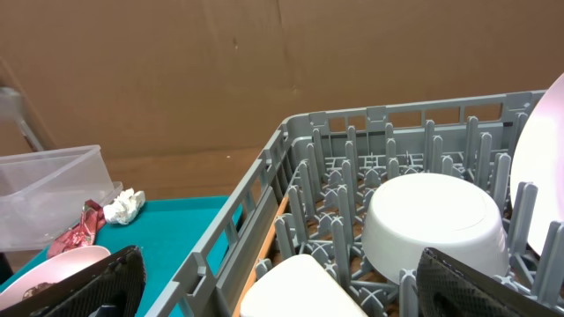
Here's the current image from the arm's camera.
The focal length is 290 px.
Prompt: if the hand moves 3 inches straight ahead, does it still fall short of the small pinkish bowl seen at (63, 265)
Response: Yes

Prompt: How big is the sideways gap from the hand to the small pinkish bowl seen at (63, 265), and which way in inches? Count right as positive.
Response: -10.6

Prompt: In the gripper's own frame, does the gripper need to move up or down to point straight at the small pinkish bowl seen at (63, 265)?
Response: down

